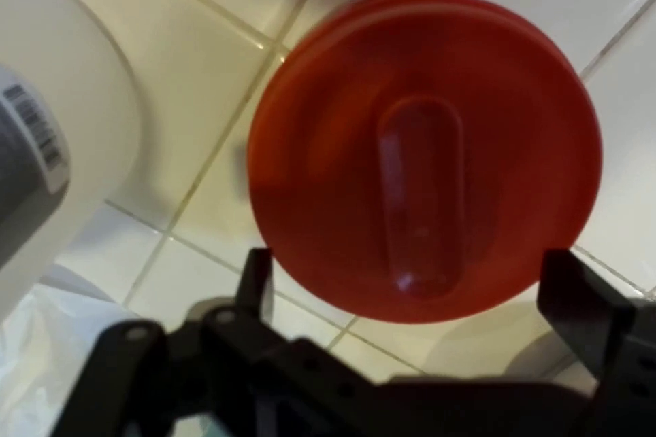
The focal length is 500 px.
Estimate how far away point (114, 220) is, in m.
0.254
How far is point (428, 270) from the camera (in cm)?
17.2
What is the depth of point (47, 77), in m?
0.161
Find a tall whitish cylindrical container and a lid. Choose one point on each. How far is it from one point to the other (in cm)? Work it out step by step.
Tall whitish cylindrical container: at (9, 109), depth ~ 13.9 cm
Lid: at (423, 152), depth ~ 15.2 cm
Gap across the image ~ 11.8 cm
Depth gap = 15.2 - 13.9 = 1.3 cm
Total distance = sqrt(gap across the image**2 + depth gap**2) = sqrt(11.8**2 + 1.3**2) = 11.9 cm
